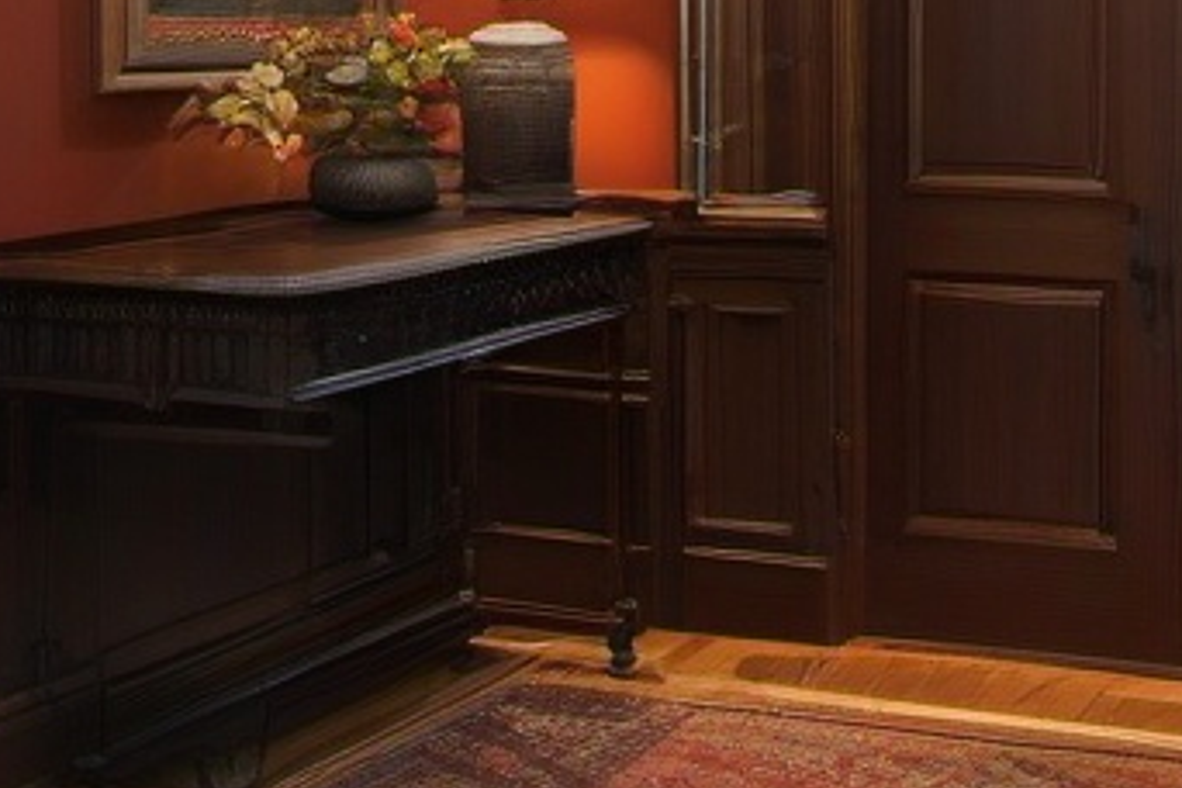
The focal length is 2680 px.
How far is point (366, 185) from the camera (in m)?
5.25
